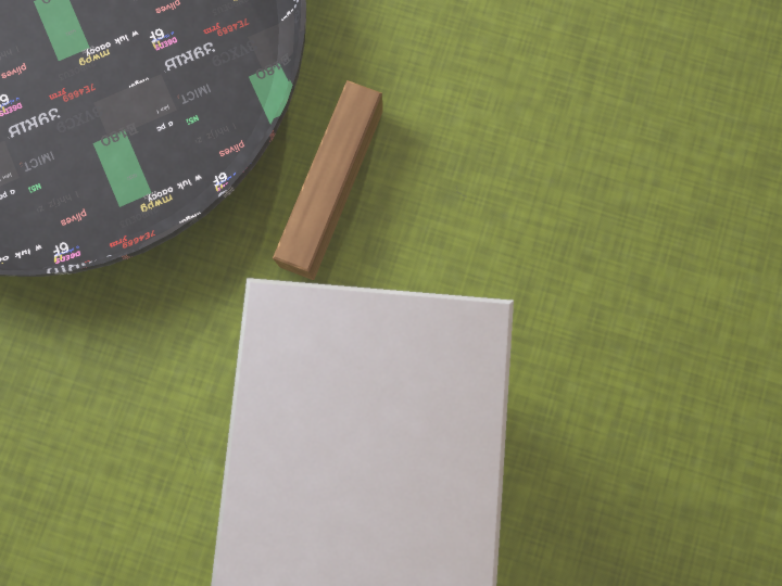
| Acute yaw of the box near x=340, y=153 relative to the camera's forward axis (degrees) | 22 |
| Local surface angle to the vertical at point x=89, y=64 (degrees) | 90 |
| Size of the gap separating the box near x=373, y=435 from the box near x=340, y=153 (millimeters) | 27 |
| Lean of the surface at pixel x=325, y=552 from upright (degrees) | 90 |
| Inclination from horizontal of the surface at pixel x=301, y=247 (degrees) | 0 |
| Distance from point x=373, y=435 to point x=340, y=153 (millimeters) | 169 |
